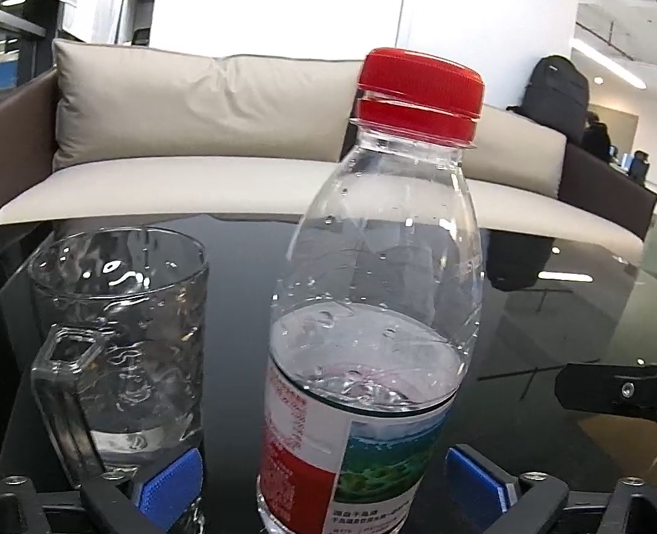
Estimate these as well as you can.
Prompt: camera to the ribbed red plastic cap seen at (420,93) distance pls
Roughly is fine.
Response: About 11 cm

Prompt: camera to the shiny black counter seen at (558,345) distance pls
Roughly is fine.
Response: About 38 cm

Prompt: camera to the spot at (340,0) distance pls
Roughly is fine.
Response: About 152 cm

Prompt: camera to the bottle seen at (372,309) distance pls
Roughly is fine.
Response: About 12 cm

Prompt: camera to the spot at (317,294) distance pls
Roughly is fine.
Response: About 13 cm

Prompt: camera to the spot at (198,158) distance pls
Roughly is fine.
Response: About 125 cm

